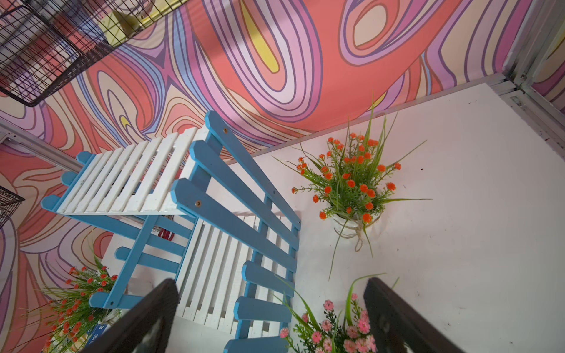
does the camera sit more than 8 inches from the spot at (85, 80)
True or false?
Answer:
True.
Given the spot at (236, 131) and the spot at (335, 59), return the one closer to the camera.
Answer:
The spot at (335, 59).
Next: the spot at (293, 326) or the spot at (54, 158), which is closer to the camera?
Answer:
The spot at (293, 326).
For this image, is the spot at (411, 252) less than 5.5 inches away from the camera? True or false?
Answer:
False.
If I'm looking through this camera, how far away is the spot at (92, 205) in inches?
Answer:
10.0 inches.
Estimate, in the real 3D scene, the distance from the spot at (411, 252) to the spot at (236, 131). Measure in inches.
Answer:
19.2 inches.
